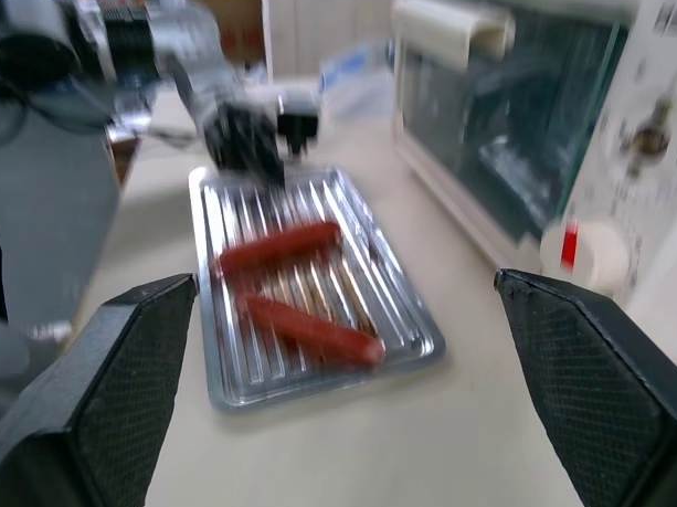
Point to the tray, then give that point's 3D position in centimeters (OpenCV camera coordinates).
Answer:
(221,394), at (-7.0, 8.5, 26.0)

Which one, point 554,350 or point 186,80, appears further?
point 186,80

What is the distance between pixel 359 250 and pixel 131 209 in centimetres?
22.0

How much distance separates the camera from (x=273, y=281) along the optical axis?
1.079 ft

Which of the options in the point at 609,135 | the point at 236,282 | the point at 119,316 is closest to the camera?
the point at 119,316

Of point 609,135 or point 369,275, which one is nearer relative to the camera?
point 609,135

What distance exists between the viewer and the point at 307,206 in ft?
1.359

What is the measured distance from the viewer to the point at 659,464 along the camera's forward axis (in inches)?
2.28

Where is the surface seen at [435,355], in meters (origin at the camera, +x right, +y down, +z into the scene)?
(0.063, 0.066, 0.286)

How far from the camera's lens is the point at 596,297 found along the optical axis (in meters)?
0.076

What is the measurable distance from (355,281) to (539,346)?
0.249 meters

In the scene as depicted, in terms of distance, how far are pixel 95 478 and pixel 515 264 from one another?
0.278 metres

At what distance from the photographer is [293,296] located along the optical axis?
0.319 m

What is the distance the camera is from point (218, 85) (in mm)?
418

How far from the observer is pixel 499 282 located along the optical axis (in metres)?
0.103

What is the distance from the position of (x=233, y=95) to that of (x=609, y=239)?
1.103 ft

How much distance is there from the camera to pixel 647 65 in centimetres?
19.4

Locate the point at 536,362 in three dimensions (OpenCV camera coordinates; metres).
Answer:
(0.039, 0.021, 0.086)
